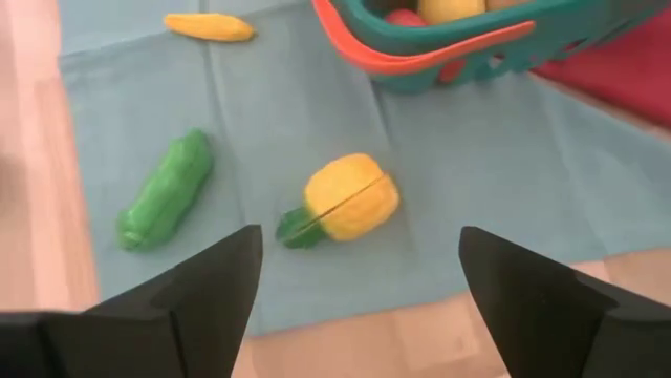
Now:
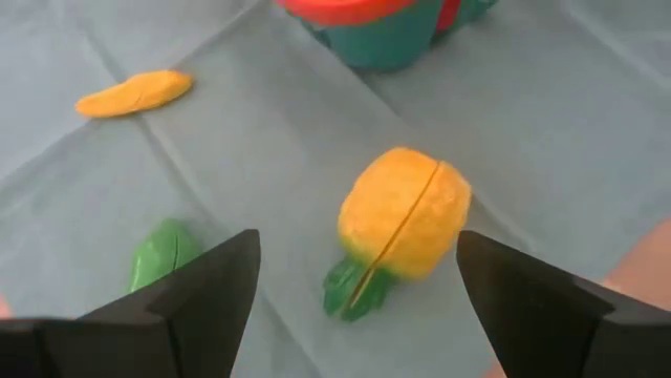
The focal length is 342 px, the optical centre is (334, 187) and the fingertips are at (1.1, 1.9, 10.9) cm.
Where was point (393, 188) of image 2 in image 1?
[344, 180]
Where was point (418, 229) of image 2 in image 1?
[349, 211]
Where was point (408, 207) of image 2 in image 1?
[348, 195]
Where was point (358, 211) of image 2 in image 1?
[318, 183]
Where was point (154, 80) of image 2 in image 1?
[227, 23]
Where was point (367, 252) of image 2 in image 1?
[313, 211]
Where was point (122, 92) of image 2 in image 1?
[200, 22]
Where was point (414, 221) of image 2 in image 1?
[348, 205]
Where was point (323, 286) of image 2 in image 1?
[280, 218]
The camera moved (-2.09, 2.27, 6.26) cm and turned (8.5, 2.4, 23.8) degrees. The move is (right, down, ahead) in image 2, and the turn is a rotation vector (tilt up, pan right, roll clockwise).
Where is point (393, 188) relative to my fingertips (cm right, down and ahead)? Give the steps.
Match in image 1: (344, 180)
Lens distortion: small
Without the rotation = (344, 180) rotated by (-8.5, -2.4, -23.8) degrees = (337, 229)
Parallax in x = 337 - 393 = -56 px
Pixels from centre = 337 - 334 = 3 px
Depth = (focal length * move right - pixels from centre * move ahead) / parallax = (342 * (-2.09) - 3 * 6.26) / (-56) = (-714.78 - 18.78) / (-56) = -733.56 / (-56) = 13.1 cm
Right of the camera = (x - centre x) * depth / focal length = (393 - 334) * 13.1 / 342 = 2.3 cm
Down from the camera = (y - centre y) * depth / focal length = (188 - 187) * 13.1 / 342 = 0.0 cm
Offset = (right, down, depth) - fingertips = (2.3, 0.0, 13.1) - (1.1, 1.9, 10.9) = (1.2, -1.9, 2.2) cm
Between the fingers? no
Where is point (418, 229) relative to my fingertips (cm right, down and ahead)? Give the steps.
Match in image 1: (349, 211)
Lens distortion: small
Without the rotation = (349, 211) rotated by (-8.5, -2.4, -23.8) degrees = (354, 256)
Parallax in x = 354 - 418 = -64 px
Pixels from centre = 354 - 334 = 20 px
Depth = (focal length * move right - pixels from centre * move ahead) / parallax = (342 * (-2.09) - 20 * 6.26) / (-64) = (-714.78 - 125.2) / (-64) = -839.98 / (-64) = 13.1 cm
Right of the camera = (x - centre x) * depth / focal length = (418 - 334) * 13.1 / 342 = 3.2 cm
Down from the camera = (y - centre y) * depth / focal length = (229 - 187) * 13.1 / 342 = 1.6 cm
Offset = (right, down, depth) - fingertips = (3.2, 1.6, 13.1) - (1.1, 1.9, 10.9) = (2.1, -0.3, 2.2) cm
Between the fingers? no
